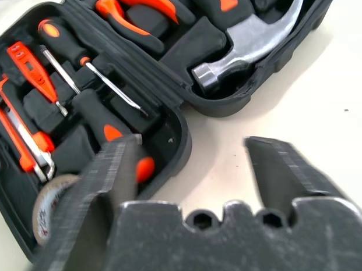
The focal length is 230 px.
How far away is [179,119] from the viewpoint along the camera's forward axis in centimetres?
15.8

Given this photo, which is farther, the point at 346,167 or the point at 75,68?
the point at 75,68

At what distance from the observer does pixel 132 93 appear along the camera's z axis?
0.594 feet

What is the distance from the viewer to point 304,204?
62 millimetres

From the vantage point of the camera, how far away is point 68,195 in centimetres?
7.1

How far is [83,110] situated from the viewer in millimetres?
185

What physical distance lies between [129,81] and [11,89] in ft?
0.416

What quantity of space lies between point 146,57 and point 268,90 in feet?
0.325

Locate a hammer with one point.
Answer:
(250, 40)

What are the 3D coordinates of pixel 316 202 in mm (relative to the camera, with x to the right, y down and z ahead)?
(36, 18, 62)

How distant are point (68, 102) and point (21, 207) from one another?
93 mm

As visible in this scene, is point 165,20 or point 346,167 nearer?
point 346,167

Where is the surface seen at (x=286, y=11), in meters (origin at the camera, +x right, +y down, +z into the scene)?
(0.078, -0.092, 0.170)

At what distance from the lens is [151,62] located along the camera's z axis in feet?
0.608

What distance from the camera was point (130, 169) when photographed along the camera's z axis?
0.284ft

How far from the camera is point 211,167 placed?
16.4 centimetres

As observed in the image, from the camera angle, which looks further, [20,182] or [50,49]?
[50,49]

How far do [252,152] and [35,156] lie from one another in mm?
173
